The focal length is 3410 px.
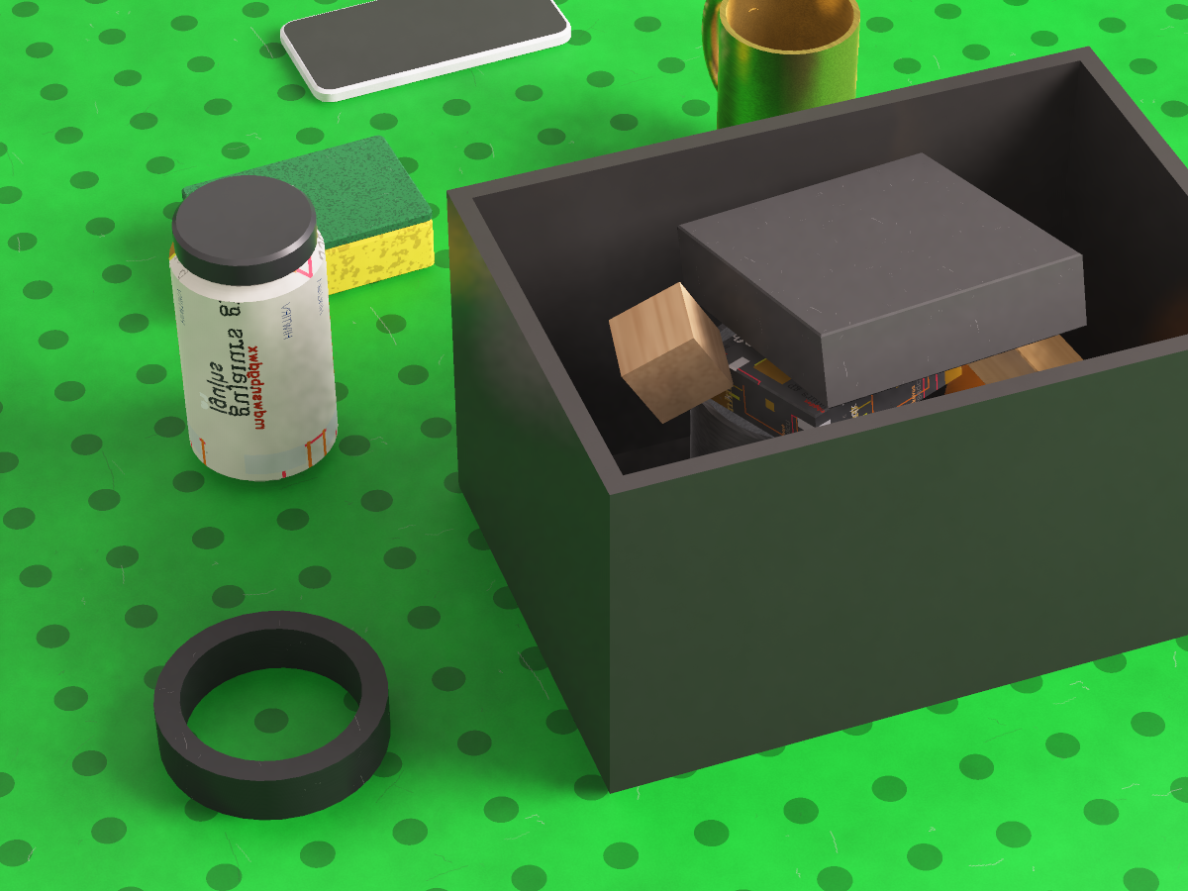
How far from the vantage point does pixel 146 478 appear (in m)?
1.559

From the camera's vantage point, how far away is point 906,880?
54.36 inches

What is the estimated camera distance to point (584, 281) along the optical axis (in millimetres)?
1489

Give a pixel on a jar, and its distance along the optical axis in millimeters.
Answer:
(253, 328), 1488 millimeters

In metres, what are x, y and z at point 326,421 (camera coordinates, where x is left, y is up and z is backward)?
(0.122, 0.011, -1.550)

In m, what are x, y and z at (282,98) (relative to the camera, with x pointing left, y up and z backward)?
(0.162, 0.180, -1.773)

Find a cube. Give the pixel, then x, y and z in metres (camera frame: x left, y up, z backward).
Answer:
(670, 352), at (-0.031, 0.038, -1.395)

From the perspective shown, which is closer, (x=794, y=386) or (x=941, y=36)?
(x=794, y=386)

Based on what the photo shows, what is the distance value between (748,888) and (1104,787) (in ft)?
0.521

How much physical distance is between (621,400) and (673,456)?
0.040m

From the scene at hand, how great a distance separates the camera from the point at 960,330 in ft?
4.497

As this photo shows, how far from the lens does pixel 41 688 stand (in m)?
1.462

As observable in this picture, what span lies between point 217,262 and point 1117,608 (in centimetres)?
41.2

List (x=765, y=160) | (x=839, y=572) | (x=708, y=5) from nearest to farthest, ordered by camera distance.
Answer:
(x=839, y=572) < (x=765, y=160) < (x=708, y=5)

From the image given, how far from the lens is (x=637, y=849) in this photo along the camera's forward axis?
1393 mm

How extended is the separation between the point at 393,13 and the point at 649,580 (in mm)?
567

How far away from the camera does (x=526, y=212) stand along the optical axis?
1452 mm

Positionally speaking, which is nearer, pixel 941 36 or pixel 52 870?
pixel 52 870

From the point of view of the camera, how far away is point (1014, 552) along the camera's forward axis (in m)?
1.406
